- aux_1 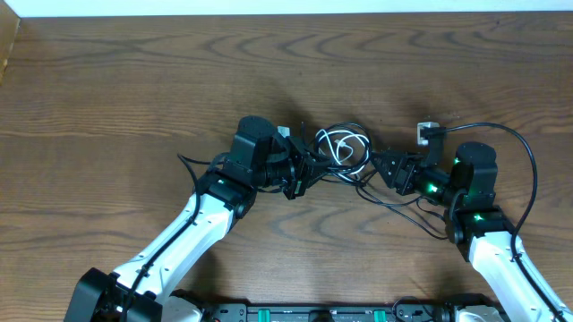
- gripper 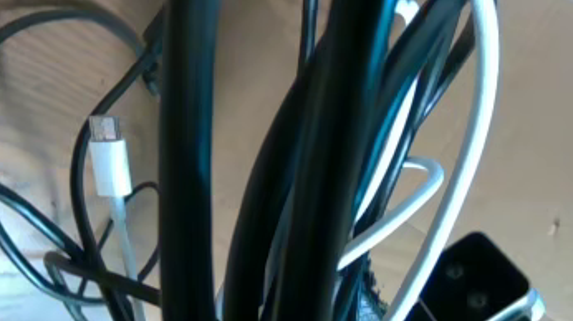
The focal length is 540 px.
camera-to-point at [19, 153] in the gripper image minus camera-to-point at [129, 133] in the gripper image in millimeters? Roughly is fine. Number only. -84
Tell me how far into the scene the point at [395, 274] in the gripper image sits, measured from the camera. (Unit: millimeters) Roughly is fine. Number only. 816
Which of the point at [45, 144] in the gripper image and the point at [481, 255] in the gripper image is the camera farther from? point at [45, 144] in the gripper image
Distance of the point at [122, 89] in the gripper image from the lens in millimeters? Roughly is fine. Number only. 297
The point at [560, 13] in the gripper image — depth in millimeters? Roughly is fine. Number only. 836
